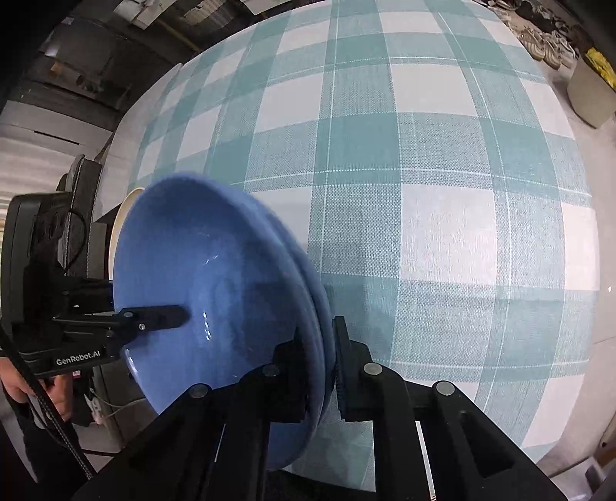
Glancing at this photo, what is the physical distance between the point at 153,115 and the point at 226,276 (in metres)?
0.491

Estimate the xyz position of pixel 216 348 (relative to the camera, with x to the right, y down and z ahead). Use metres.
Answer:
(-0.081, 0.065, 0.167)

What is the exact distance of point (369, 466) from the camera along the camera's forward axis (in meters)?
0.158

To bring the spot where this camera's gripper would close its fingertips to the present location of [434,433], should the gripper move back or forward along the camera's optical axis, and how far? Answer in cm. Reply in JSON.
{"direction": "back", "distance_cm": 7.4}

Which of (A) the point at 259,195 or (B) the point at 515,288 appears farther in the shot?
(A) the point at 259,195

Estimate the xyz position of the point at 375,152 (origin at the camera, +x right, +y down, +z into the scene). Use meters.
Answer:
(0.047, -0.094, 0.174)

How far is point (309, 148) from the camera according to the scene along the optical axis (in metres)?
0.196

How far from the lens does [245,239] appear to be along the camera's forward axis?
0.154 meters

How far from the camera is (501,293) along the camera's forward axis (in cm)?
13.4

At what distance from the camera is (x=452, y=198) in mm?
151

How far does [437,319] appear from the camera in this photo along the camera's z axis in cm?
15.2

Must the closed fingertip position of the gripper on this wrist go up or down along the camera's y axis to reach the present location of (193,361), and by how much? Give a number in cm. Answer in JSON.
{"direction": "down", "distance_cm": 3.9}

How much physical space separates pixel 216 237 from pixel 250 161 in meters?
0.107

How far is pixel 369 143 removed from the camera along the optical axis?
0.579 ft

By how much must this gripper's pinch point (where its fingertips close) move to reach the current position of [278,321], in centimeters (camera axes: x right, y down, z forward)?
(-2.8, 0.0, 2.4)

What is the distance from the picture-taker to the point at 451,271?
0.492 ft

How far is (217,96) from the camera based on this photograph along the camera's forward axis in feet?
0.847

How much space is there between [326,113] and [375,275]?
0.520 feet

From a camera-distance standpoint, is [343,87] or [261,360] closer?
[261,360]

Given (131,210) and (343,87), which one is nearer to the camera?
(131,210)

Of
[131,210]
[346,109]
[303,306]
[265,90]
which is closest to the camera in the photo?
[303,306]

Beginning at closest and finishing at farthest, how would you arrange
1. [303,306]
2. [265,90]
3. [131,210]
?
[303,306], [131,210], [265,90]

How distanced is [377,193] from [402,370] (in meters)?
0.136

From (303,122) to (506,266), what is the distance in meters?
0.218

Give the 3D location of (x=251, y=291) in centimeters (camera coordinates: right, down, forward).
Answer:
(-4.8, 1.8, 16.3)

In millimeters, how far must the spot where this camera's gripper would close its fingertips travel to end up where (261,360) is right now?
59

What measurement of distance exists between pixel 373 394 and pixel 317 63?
0.311 metres
